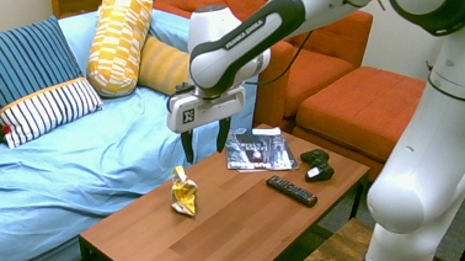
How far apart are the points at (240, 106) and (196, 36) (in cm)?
22.7
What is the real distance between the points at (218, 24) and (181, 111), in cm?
19.5
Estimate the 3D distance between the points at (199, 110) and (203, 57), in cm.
20.3
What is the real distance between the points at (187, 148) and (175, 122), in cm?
9.9
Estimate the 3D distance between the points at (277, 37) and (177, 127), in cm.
33.2
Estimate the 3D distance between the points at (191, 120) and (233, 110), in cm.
11.9
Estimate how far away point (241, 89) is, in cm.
110.6
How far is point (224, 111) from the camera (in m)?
1.118
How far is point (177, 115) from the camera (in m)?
1.044
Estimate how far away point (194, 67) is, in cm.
90.0
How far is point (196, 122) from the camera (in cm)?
108.4
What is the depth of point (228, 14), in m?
0.965
